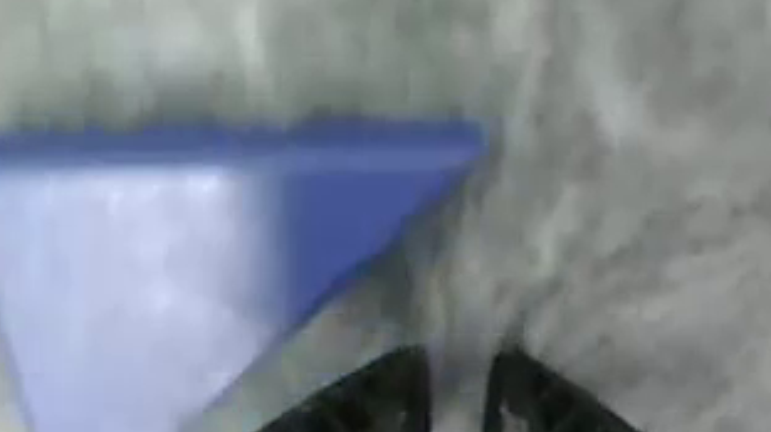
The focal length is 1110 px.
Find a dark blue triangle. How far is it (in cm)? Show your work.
Pixel: (156, 262)
Edge pixels: (88, 128), (281, 340)
Apparent size = √((281 - 88)² + (340 - 128)²) = 287 px
True size ≈ 2.7 cm
Depth = focal length · true size / apparent size = 1110 · 2.7 / 287 = 10.4 cm
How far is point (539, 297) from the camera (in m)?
0.114
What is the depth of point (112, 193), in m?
0.103
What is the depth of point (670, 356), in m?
0.117
